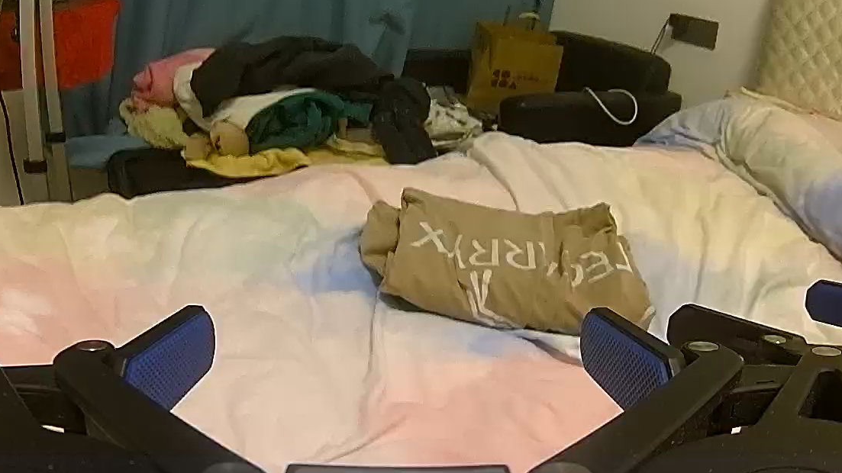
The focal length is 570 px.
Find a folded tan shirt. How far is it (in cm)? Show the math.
Pixel: (509, 262)
Endpoints: (361, 253), (639, 273)
Size in the image = √((639 − 361)² + (273 − 253)²) = 279 px
Actual size ≈ 29.5 cm
Depth = focal length × actual size ÷ size in the image = 570 × 29.5 ÷ 279 = 60.3 cm
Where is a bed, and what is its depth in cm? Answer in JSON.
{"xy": [50, 277], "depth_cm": 48.7}
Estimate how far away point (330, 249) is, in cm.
63.9
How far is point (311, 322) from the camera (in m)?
0.52
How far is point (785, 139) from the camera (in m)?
0.92
